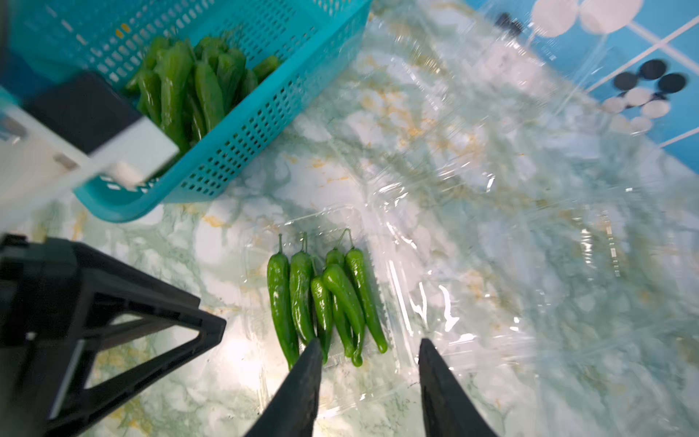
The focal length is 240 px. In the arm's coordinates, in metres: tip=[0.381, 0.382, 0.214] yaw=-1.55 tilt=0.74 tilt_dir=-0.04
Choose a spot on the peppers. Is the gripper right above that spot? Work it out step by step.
Peppers: pixel (326, 298)
Going straight down, the gripper lands at: (352, 312)
Offset right in the picture ≈ -0.029 m
Offset up in the picture ≈ 0.013 m
Picture right, in the arm's axes = (cos(yaw), sin(yaw)) = (cos(-1.55), sin(-1.55)) = (0.021, -1.000)
Picture up, in the arm's axes = (-sin(yaw), cos(yaw)) = (1.000, 0.021)
Move = offset right × picture right + offset up × picture up = -0.029 × (0.021, -1.000) + 0.013 × (1.000, 0.021) = (0.012, 0.029) m
New position = tip + move = (0.381, 0.382) + (0.012, 0.029) = (0.393, 0.411) m
Distance to move = √(0.012² + 0.029²) = 0.031 m
Lined up (within 0.02 m)? 0.031 ≥ 0.02, so no
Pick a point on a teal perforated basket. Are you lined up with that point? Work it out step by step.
Teal perforated basket: pixel (264, 113)
Going straight down, the gripper lands at: (352, 312)
Offset right in the picture ≈ -0.094 m
Offset up in the picture ≈ 0.183 m
Picture right, in the arm's axes = (cos(yaw), sin(yaw)) = (cos(-1.55), sin(-1.55)) = (0.021, -1.000)
Picture up, in the arm's axes = (-sin(yaw), cos(yaw)) = (1.000, 0.021)
Move = offset right × picture right + offset up × picture up = -0.094 × (0.021, -1.000) + 0.183 × (1.000, 0.021) = (0.181, 0.098) m
New position = tip + move = (0.381, 0.382) + (0.181, 0.098) = (0.562, 0.480) m
Distance to move = √(0.181² + 0.098²) = 0.206 m
Lined up (within 0.02 m)? 0.206 ≥ 0.02, so no
